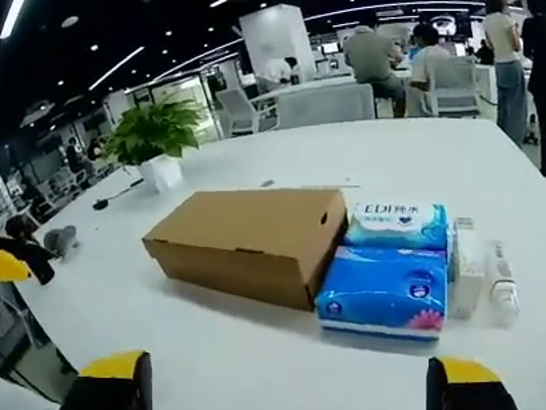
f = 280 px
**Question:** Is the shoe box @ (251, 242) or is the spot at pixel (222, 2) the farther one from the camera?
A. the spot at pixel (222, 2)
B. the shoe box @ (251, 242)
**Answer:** A.

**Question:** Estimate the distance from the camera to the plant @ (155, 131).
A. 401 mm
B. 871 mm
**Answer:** B.

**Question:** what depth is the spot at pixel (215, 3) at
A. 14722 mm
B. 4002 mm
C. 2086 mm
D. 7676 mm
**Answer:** B.

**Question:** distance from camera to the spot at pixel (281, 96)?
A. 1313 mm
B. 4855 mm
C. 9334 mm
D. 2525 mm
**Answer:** A.

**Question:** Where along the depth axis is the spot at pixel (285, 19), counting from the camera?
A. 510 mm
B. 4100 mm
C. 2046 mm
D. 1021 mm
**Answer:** B.

